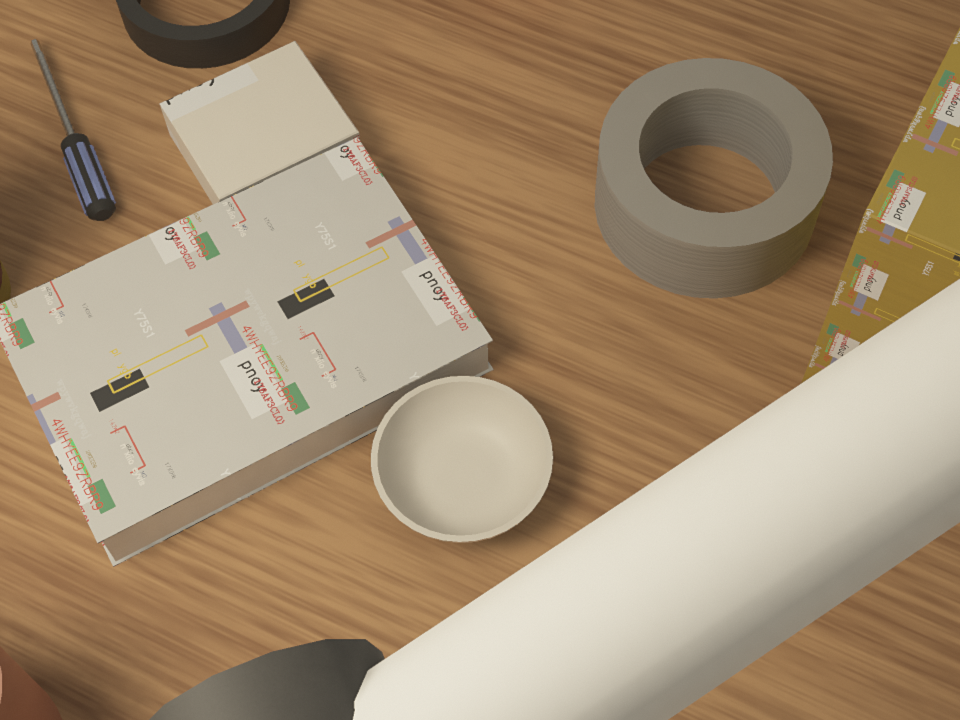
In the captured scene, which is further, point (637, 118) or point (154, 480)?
point (637, 118)

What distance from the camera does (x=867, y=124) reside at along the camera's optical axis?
804 mm

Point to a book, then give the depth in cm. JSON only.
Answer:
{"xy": [236, 346], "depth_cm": 71.1}

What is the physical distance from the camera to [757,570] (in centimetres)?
33.1

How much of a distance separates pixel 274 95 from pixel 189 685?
0.309 m

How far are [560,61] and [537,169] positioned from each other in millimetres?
74

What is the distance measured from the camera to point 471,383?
2.319 feet

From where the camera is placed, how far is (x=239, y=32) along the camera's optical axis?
81.5 centimetres

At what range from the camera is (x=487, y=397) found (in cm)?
71.1

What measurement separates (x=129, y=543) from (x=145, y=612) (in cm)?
3.2

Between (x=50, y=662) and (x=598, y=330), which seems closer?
(x=50, y=662)

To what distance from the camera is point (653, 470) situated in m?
0.710

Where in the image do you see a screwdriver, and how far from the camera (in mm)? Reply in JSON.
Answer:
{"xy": [79, 154], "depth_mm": 785}

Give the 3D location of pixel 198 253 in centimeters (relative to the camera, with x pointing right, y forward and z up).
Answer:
(-13.9, 73.6, 5.3)

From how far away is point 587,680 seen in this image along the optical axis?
1.075 ft

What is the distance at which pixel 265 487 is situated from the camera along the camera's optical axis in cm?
70.9

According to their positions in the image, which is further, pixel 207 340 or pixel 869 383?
pixel 207 340

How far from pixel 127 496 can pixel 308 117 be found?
225mm

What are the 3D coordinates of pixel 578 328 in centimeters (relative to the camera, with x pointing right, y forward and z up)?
(4.9, 74.7, 1.6)
